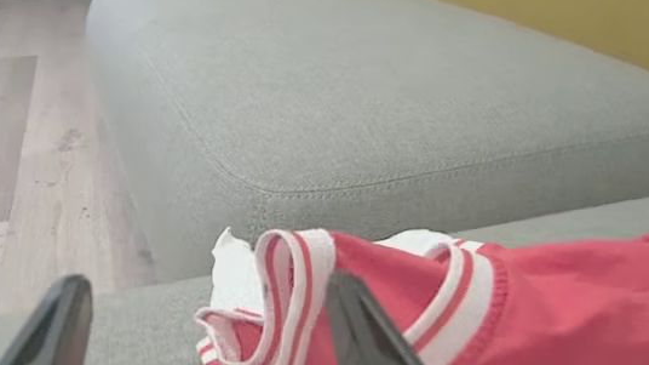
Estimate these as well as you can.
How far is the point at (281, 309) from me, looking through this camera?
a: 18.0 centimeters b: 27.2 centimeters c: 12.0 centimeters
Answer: a
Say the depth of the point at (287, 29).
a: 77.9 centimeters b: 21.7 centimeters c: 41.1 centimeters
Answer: a
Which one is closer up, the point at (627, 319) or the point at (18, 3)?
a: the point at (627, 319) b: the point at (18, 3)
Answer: a
